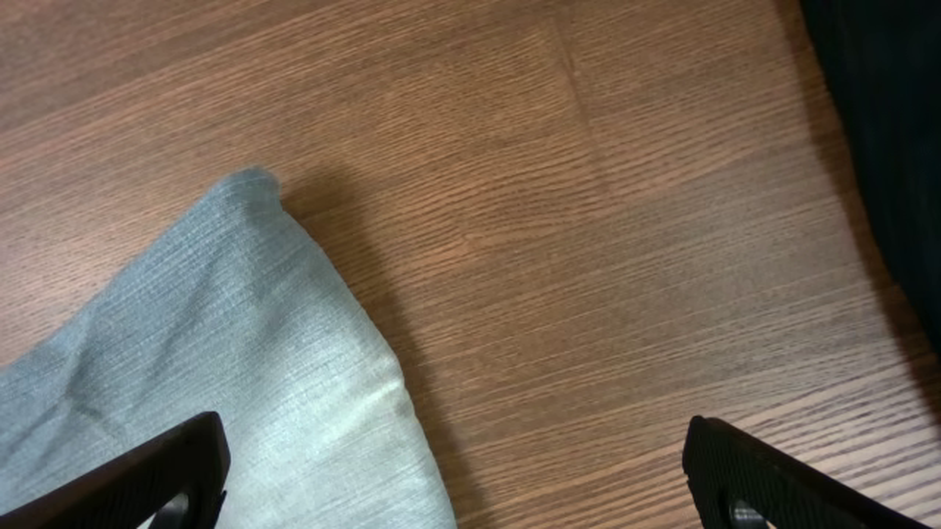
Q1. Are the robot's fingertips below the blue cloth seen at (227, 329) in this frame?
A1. Yes.

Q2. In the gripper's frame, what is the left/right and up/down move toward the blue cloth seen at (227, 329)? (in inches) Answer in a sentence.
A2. It's 3.9 inches to the left and 1.4 inches down.

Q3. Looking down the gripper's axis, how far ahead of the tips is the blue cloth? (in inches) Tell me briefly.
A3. Estimated 3.8 inches.

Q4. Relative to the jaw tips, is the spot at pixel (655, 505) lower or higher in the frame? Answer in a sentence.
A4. In the frame, the spot at pixel (655, 505) appears lower than the jaw tips.

